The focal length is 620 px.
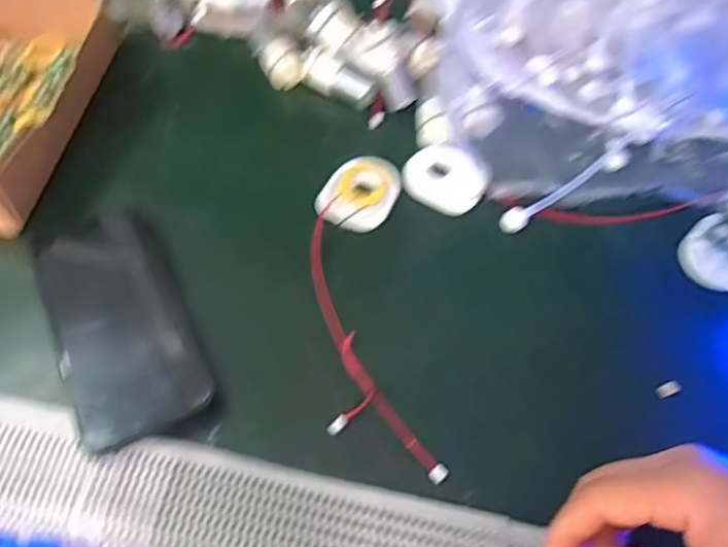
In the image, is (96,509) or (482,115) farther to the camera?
(482,115)

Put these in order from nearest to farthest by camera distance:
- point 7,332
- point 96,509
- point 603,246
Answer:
1. point 96,509
2. point 7,332
3. point 603,246

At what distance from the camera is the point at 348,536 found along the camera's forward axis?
0.326 m

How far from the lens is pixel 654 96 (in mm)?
454

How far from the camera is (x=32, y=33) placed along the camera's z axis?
52.2 cm

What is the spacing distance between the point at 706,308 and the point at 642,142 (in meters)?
0.131

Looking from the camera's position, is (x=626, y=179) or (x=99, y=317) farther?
(x=626, y=179)

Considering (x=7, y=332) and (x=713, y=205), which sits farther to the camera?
(x=713, y=205)

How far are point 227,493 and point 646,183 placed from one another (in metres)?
0.357

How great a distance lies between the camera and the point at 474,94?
1.506 ft

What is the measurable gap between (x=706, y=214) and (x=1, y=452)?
1.577ft

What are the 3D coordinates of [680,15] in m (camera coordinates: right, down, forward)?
(0.213, -0.174, 0.433)

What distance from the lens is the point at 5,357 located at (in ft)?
1.171

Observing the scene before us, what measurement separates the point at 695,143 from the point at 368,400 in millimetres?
315

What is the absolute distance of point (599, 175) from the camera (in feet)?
1.522

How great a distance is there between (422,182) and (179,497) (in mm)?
266

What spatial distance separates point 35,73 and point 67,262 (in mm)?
206

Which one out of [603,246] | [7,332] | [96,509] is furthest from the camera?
[603,246]

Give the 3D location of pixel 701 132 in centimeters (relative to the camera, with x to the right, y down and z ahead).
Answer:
(24.6, -10.3, 46.7)

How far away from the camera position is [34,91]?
0.489 m

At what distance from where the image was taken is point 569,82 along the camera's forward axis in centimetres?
48.5

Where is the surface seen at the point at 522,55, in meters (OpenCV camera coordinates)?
(0.120, -0.166, 0.480)

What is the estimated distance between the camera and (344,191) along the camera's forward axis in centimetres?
44.5
